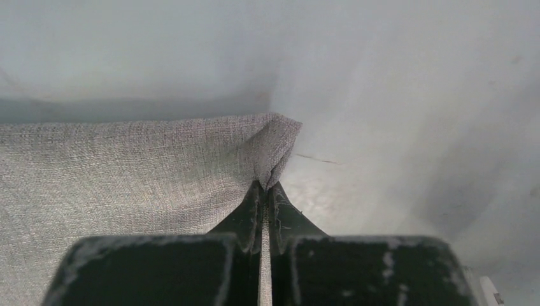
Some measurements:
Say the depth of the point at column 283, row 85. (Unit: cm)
13.1 centimeters.
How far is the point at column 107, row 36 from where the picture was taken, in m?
0.112 meters.
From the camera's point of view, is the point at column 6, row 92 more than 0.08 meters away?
Yes.
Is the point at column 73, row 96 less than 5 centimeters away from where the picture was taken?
No.
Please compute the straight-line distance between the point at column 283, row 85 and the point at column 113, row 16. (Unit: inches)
3.0 inches.
